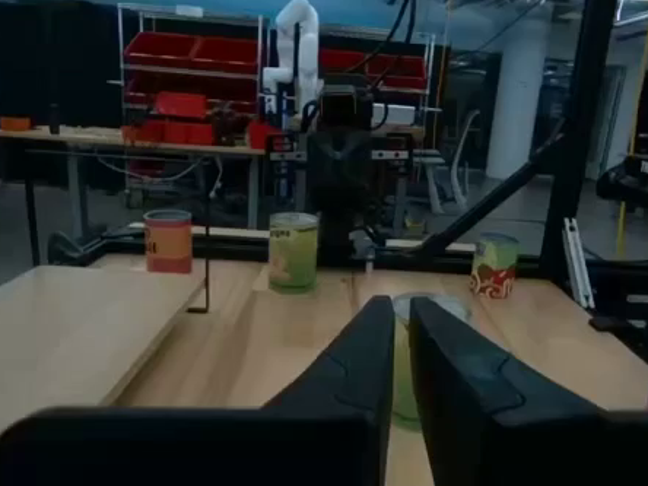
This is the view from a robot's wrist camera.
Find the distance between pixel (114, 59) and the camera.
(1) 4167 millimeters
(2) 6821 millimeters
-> (1)
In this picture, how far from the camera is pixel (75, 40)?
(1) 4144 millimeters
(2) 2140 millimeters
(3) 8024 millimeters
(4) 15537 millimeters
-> (1)
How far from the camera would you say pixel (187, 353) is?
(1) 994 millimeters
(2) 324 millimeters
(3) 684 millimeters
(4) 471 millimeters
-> (4)
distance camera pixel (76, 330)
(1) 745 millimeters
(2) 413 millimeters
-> (2)
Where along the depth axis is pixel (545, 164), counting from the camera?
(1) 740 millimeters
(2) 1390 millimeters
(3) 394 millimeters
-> (1)
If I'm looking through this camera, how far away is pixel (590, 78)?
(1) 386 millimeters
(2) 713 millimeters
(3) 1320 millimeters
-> (2)
